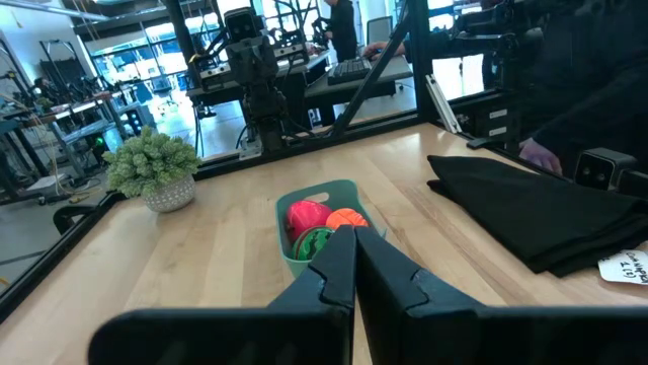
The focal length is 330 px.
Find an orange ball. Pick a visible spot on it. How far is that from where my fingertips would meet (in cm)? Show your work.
Where the fingertips would meet: pixel (357, 243), depth: about 11.0 cm
Orange ball: pixel (345, 216), depth: about 36.3 cm
Ahead = object depth - fingertip depth = 36.3 - 11.0 = 25.3 cm
Right of the fingertips: about 1.1 cm
Down from the fingertips: about 1.5 cm
Distance = sqrt(ahead^2 + right^2 + down^2) = sqrt(25.3^2 + 1.1^2 + 1.5^2) = 25.4 cm
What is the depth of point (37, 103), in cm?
330.1
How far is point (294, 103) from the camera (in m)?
1.094
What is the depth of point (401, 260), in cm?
7.9
